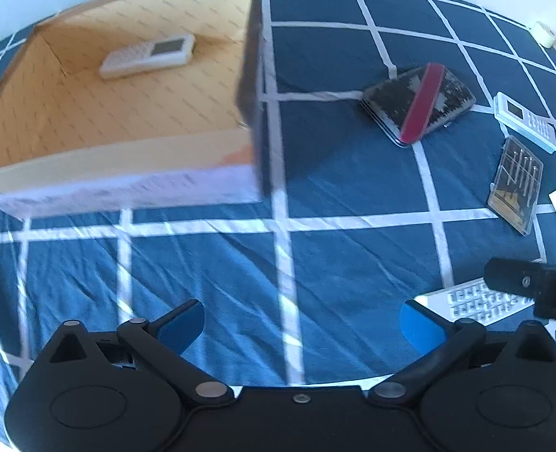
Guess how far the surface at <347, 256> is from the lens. Close to 267 mm.
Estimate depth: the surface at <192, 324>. 124 mm, roughly.
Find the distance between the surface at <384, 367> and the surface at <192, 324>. I get 192 mm.
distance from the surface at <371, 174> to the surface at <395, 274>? That's roughly 101 mm.
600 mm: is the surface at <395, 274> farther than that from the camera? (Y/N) N
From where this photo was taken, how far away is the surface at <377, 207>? Around 280 mm.
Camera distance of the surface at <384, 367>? Approximately 237 mm.
